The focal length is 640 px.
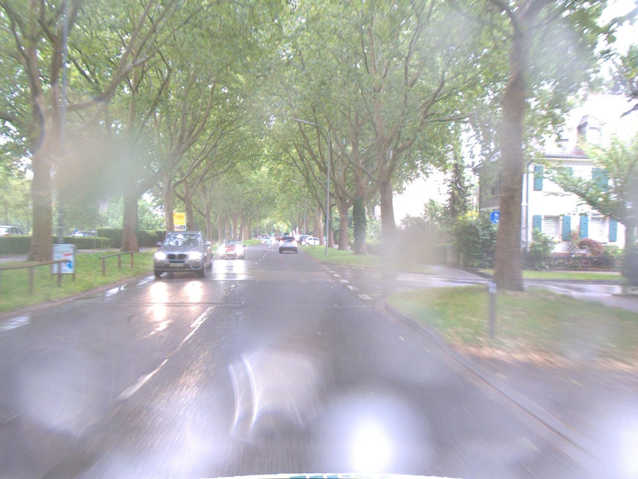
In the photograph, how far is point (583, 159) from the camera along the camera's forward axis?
40944 mm

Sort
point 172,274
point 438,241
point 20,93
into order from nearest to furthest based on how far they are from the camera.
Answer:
point 172,274, point 20,93, point 438,241

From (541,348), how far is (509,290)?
31.3ft

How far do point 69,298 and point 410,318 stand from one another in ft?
28.9

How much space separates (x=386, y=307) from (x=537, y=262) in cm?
2648

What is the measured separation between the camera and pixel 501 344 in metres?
8.83

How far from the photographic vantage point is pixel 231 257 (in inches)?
1744

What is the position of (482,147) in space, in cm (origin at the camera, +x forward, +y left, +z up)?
(3455, -872, 471)

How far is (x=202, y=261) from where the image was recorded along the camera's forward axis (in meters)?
24.0

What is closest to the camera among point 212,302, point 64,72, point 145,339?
point 145,339

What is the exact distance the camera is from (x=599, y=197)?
36.8 meters

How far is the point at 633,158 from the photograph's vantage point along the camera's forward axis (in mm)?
31568

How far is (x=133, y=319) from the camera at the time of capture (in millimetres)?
11324

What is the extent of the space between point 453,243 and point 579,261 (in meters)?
7.54

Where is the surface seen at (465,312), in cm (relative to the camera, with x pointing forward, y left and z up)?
(1126, -255, -121)

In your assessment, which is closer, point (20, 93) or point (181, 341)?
point (181, 341)

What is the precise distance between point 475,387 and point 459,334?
2.75 metres

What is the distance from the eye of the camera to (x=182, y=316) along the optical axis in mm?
11731

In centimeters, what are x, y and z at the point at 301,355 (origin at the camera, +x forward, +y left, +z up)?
(831, 23, -142)

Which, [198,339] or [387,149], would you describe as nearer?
[198,339]

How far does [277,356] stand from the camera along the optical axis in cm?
820

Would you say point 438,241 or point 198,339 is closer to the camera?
point 198,339

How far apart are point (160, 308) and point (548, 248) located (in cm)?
2947
